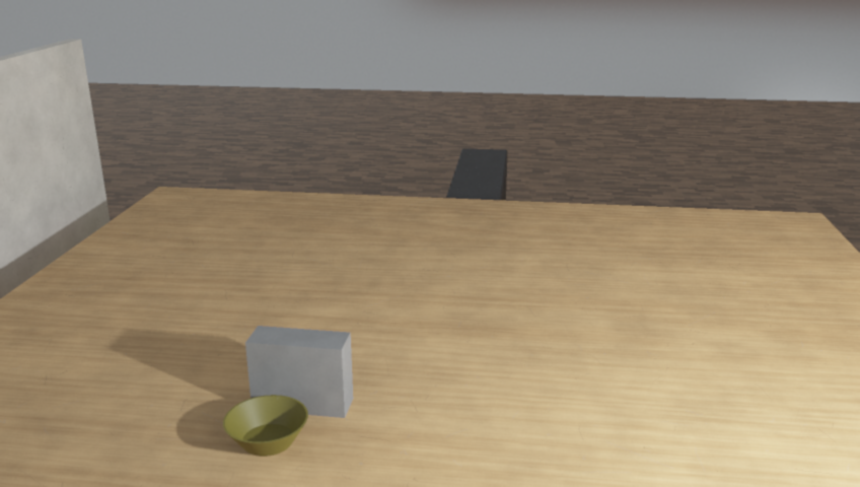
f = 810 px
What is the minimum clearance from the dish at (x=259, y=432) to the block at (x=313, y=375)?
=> 0.3 inches
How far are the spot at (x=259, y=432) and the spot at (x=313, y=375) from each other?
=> 2.6 inches
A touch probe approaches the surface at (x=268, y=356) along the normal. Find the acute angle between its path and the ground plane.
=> 0°
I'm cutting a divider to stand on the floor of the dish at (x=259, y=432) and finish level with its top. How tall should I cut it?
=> 0.8 inches
